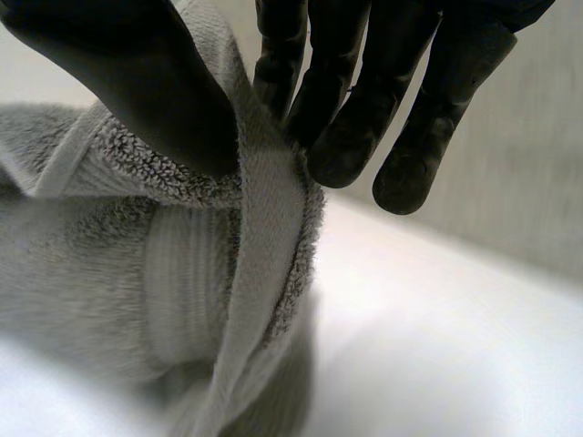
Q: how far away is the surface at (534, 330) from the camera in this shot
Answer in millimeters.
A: 383
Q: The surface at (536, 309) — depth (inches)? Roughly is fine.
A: 17
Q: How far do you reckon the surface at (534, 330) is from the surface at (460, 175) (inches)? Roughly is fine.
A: 10
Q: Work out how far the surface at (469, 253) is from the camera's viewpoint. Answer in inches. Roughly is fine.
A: 22
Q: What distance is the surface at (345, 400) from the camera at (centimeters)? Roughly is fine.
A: 26
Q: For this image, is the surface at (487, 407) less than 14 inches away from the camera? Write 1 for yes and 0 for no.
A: 1
